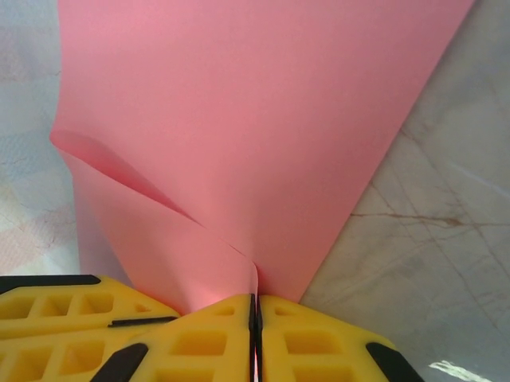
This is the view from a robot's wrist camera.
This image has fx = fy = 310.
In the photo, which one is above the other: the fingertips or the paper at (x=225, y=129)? The paper at (x=225, y=129)
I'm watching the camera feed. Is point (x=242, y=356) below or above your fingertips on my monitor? Below
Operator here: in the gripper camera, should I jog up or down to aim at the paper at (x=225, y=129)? Up
